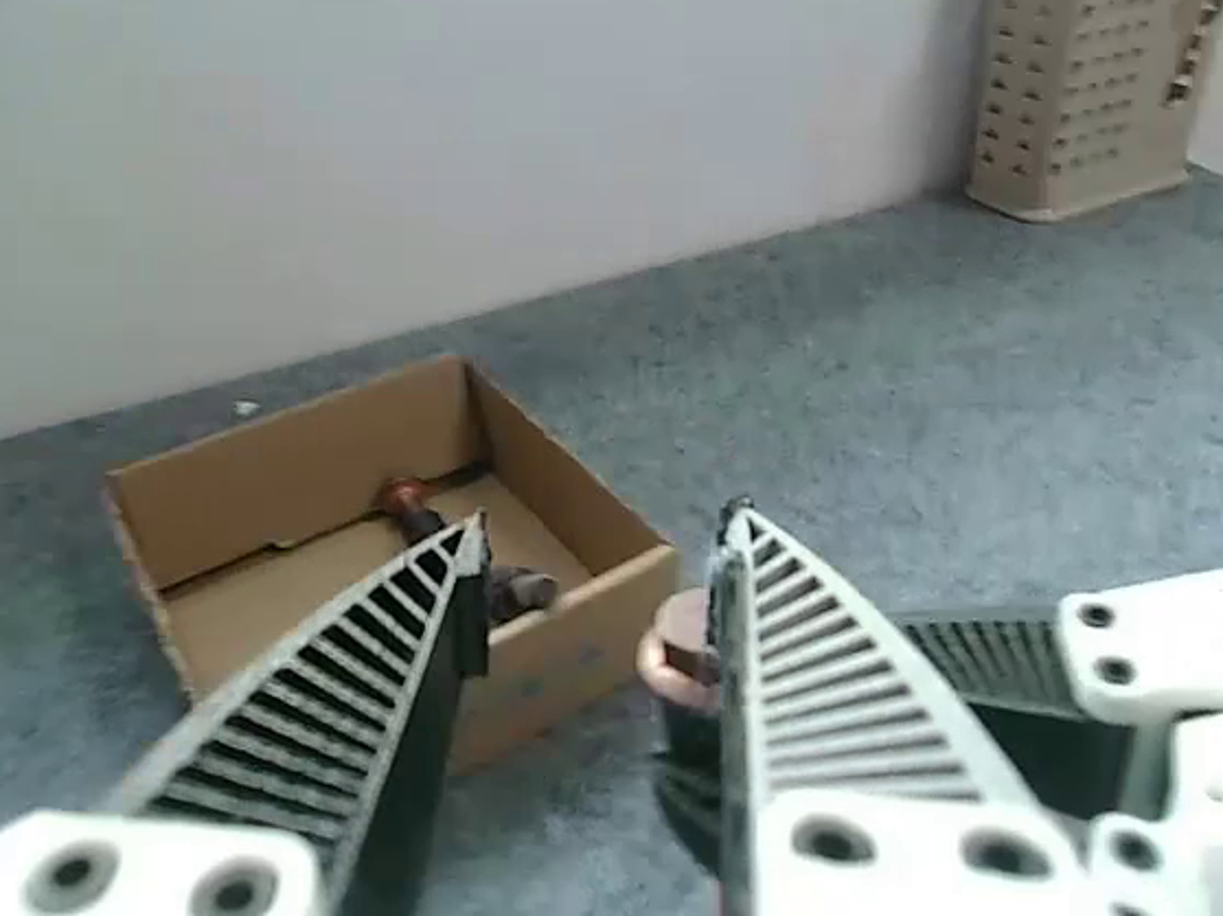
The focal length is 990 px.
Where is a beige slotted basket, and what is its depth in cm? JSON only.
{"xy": [1103, 49], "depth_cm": 58.0}
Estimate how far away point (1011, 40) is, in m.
0.606
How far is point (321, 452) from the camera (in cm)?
40.2
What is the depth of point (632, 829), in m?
0.297
